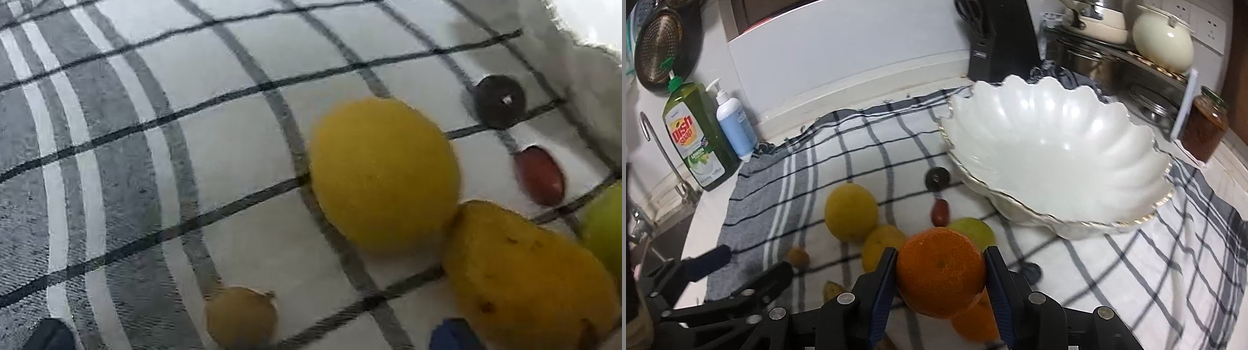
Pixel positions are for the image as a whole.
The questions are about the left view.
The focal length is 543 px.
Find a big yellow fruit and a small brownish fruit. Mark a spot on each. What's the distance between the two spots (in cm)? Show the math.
Big yellow fruit: pixel (384, 174), depth ≈ 17.8 cm
Small brownish fruit: pixel (243, 319), depth ≈ 17.2 cm
Gap across the image ≈ 6.7 cm
Depth gap = 17.8 − 17.2 = 0.6 cm
Distance = √(gap across the image² + depth gap²) = √(6.7² + 0.6²) = 6.7 cm
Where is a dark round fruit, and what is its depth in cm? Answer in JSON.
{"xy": [500, 101], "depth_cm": 24.9}
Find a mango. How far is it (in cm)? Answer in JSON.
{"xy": [529, 279], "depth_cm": 16.5}
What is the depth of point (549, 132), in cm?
26.0
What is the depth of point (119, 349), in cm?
17.9
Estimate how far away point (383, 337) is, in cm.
18.6
